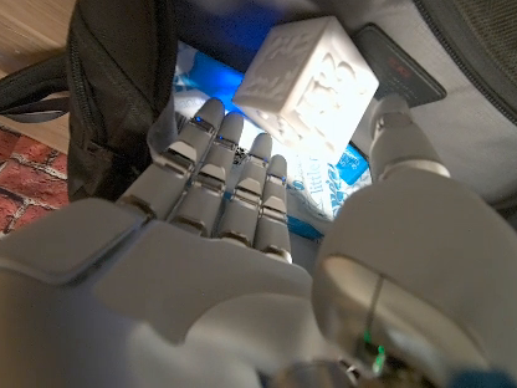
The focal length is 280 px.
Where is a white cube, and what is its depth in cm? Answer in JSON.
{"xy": [308, 80], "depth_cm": 13.3}
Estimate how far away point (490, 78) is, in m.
0.116
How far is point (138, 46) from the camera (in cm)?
13.9
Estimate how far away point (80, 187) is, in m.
0.279
